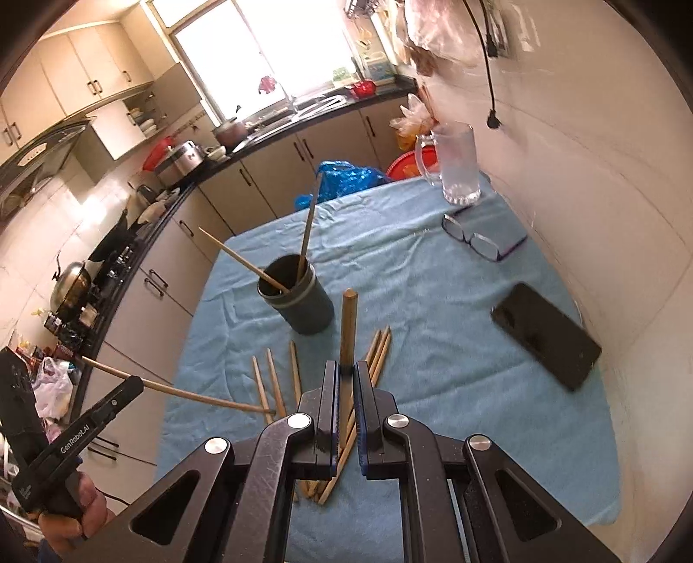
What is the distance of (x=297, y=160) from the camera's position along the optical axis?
4.452ft

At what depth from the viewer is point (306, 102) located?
144.0 cm

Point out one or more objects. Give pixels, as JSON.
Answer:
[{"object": "chopstick", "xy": [347, 321]}]

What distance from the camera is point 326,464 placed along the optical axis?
6.7cm

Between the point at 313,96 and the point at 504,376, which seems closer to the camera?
the point at 504,376

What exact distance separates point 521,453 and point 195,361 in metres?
0.547

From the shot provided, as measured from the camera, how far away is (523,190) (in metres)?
0.523

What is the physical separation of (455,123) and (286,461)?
0.554 m

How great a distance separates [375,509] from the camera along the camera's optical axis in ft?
0.729

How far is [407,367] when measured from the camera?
0.320m

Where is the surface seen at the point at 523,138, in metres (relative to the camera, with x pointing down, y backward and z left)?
(-0.363, -0.414, -0.411)

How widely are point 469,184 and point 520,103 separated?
0.253 meters

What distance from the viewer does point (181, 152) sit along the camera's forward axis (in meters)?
1.240

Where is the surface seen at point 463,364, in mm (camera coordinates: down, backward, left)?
(80, -295, -149)

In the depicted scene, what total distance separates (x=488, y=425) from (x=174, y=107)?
2.410 metres

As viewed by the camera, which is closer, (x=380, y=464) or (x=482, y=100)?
(x=380, y=464)

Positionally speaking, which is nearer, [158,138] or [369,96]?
[369,96]

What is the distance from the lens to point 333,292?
17.40 inches
